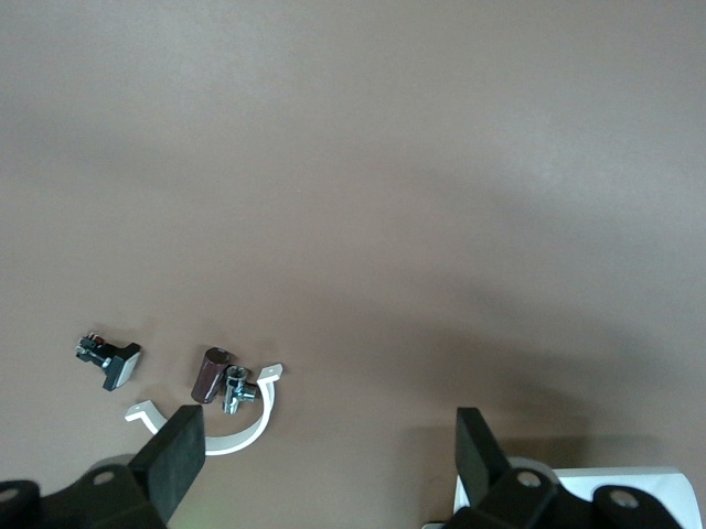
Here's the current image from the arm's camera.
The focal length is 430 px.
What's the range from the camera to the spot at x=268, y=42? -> The depth is 15 in.
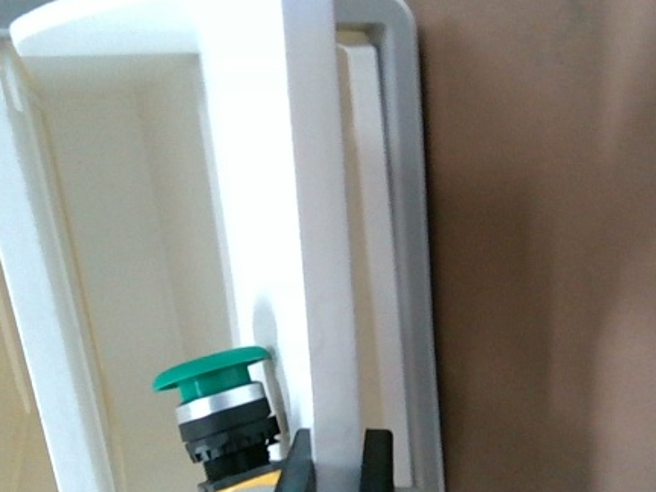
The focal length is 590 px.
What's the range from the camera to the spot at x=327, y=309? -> The depth is 5 in.
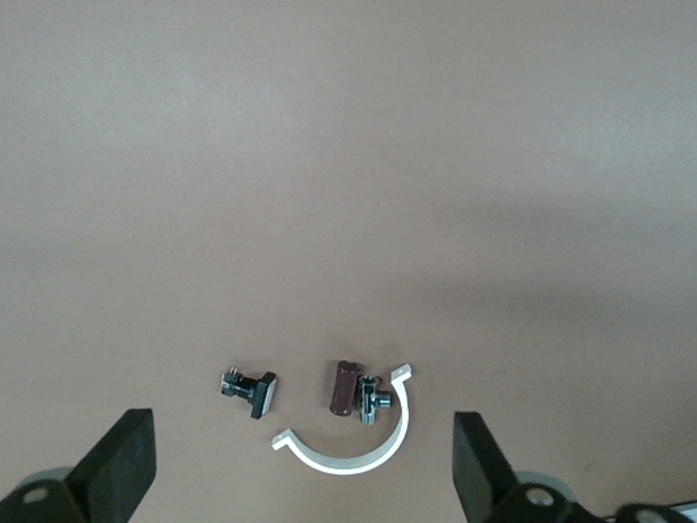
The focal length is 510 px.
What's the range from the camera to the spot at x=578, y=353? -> The depth is 25 in.
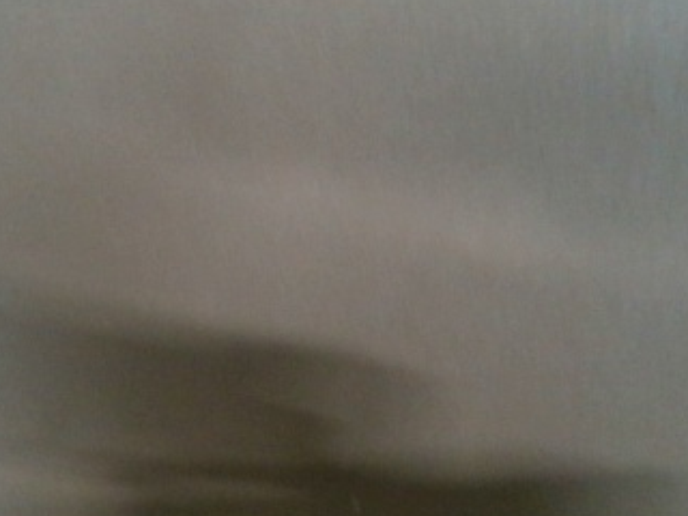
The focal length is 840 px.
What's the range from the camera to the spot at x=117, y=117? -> The depth is 6 in.
